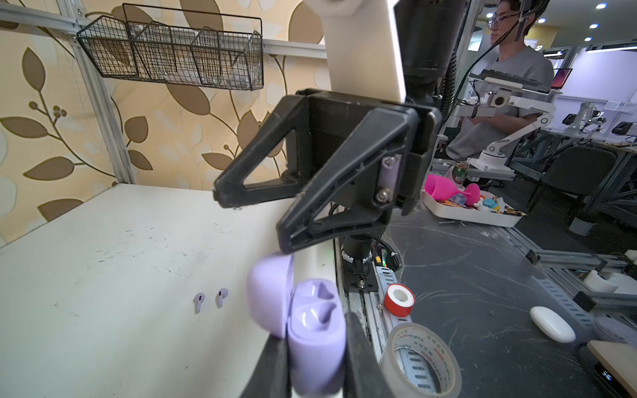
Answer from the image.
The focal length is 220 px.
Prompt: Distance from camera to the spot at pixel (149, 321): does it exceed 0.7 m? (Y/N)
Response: N

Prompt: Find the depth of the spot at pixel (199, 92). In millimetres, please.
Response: 674 mm

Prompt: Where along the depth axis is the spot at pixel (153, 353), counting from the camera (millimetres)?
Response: 322 mm

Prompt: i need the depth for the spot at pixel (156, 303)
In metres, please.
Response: 0.386 m

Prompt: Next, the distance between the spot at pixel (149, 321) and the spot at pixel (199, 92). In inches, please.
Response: 23.1 in

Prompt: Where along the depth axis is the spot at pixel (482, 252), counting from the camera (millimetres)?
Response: 579 mm

